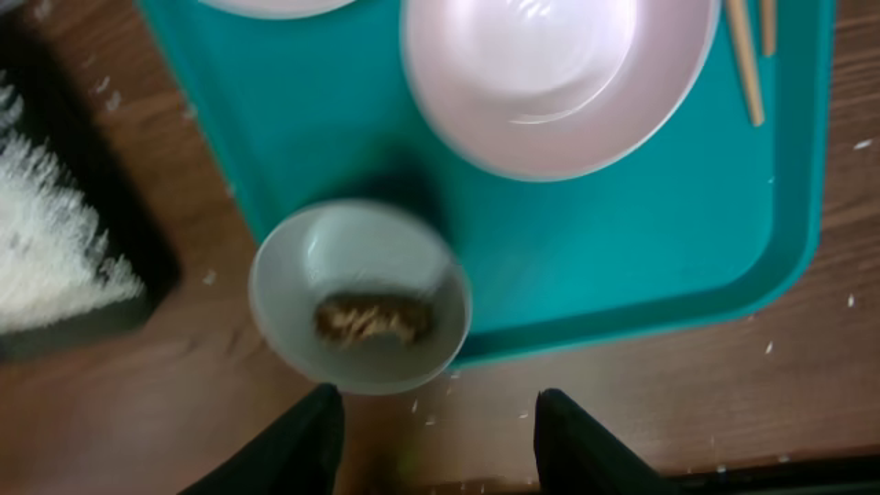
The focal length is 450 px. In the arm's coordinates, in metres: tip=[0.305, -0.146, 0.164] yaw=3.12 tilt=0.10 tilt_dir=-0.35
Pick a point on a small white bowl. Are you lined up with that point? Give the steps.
Small white bowl: at (355, 246)
Going straight down, the gripper lands at: (468, 182)
Offset right in the picture ≈ -0.067 m
Offset up in the picture ≈ -0.042 m
Picture right, in the arm's axes = (cos(yaw), sin(yaw)) = (cos(3.12), sin(3.12)) = (-1.000, 0.022)
Picture up, in the arm's axes = (-sin(yaw), cos(yaw)) = (-0.022, -1.000)
Move = offset right * picture right + offset up * picture up = -0.067 * (-1.000, 0.022) + (-0.042) * (-0.022, -1.000) = (0.068, 0.041) m
Target = tip + move = (0.305, -0.146) + (0.068, 0.041) = (0.373, -0.105) m
Length of the move = sqrt(0.068^2 + 0.041^2) = 0.079 m
Lined up (within 0.02 m)? 0.079 >= 0.02, so no
